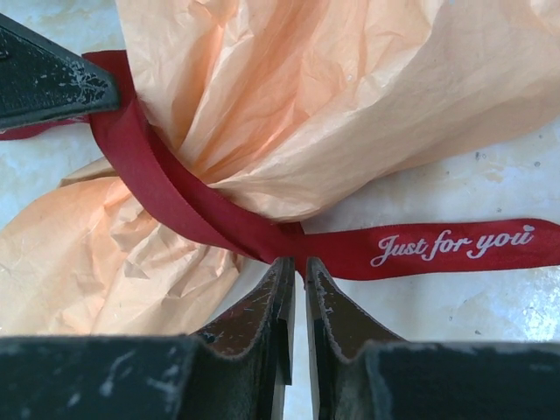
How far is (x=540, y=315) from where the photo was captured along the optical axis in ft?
0.509

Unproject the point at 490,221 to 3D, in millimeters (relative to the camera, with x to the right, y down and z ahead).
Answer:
(96, 5, 166)

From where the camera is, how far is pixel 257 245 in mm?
153

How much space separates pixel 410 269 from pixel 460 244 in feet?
0.083

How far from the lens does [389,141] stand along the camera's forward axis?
0.398ft

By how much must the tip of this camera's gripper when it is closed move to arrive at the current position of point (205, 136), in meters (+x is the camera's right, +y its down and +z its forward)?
(-0.038, -0.052, 0.013)

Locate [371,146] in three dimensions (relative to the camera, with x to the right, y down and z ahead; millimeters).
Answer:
(30, -21, 123)

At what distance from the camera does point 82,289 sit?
0.216 metres

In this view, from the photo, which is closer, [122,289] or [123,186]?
[122,289]

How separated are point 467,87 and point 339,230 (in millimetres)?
101

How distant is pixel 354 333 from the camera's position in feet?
0.246

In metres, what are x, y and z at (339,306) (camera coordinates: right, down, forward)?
(0.015, 0.024, 0.092)

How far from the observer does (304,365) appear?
7.79 inches

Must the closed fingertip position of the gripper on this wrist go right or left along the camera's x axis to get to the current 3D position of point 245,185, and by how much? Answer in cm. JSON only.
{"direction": "left", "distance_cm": 2.0}

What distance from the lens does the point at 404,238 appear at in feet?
0.568

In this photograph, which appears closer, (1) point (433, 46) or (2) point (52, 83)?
(1) point (433, 46)

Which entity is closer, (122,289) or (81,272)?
(122,289)

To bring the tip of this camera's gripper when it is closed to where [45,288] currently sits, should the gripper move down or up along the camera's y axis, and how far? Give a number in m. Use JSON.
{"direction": "down", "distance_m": 0.022}

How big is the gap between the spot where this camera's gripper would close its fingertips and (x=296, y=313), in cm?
6.2

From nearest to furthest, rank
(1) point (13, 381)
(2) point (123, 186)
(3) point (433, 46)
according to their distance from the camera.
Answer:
(1) point (13, 381)
(3) point (433, 46)
(2) point (123, 186)

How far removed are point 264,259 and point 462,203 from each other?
0.315 ft

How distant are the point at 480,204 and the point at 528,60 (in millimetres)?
76

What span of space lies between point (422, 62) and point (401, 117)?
0.017m

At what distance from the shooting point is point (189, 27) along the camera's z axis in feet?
0.511

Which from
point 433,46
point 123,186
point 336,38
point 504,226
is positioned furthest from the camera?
point 123,186

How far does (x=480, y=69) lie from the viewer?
10.7cm

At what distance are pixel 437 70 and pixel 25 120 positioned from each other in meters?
0.141
